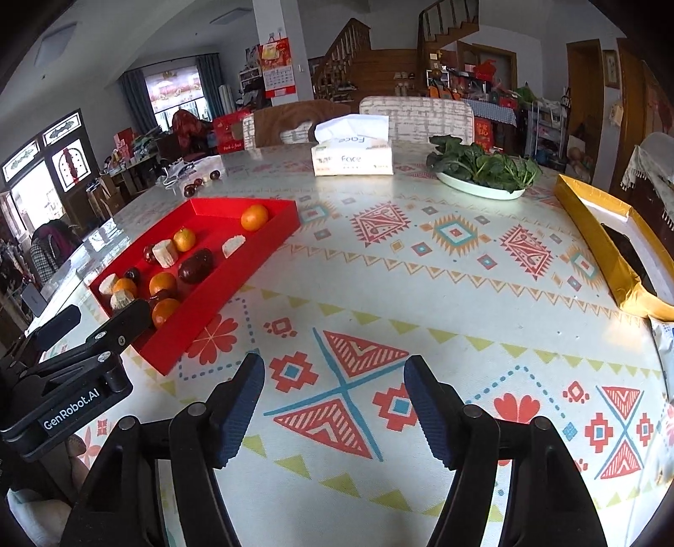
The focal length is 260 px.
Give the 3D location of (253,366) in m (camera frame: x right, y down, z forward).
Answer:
(-0.033, 0.031, 0.099)

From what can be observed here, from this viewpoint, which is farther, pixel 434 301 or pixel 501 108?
pixel 501 108

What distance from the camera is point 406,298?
212mm

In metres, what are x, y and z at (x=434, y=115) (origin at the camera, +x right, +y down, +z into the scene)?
(0.351, -0.604, 0.692)

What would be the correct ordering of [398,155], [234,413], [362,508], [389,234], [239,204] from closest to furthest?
[234,413]
[362,508]
[389,234]
[239,204]
[398,155]

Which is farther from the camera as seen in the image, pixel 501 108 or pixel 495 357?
pixel 501 108

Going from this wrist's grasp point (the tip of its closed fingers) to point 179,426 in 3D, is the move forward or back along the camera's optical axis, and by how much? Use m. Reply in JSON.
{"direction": "back", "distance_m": 0.068}

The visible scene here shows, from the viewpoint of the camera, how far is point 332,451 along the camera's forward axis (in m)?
0.133

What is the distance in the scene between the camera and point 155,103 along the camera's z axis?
138.82 inches

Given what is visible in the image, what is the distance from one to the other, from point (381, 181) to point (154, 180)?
4116 mm

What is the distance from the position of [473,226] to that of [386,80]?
3.911 meters

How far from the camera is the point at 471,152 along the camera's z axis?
12.78 inches

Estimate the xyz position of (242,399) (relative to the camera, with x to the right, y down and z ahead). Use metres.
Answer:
(-0.033, 0.039, 0.084)

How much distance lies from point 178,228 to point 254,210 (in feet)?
0.602

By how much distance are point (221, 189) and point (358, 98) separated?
11.783 feet

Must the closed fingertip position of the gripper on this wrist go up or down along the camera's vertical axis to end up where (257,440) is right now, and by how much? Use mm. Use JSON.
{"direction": "down", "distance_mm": 60}

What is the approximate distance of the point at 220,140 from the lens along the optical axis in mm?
2356

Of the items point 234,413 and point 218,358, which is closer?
point 234,413

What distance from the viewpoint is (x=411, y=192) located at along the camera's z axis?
0.354m

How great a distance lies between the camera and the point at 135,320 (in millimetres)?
116

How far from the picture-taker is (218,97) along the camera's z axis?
4795 mm

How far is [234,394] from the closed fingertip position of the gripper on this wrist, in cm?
6.0

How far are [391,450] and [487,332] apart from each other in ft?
0.381

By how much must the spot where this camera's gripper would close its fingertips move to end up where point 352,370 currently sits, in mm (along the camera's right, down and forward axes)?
(12, 19, 43)

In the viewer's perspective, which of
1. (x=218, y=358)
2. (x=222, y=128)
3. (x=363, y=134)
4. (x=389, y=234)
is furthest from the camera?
(x=222, y=128)

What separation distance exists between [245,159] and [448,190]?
22.88 inches

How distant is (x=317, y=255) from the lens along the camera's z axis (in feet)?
0.887
